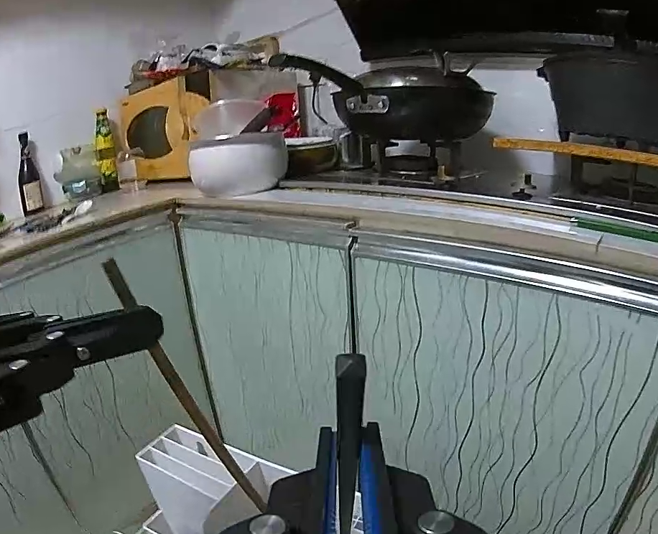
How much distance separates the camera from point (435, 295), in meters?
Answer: 0.549 meters.
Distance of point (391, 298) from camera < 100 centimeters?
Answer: Yes.
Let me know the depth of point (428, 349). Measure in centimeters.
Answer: 57.8 centimeters.
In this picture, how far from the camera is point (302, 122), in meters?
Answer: 1.336 meters.
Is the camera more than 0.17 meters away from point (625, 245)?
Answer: Yes.
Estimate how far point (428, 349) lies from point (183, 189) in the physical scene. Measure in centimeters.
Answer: 70.4 centimeters.
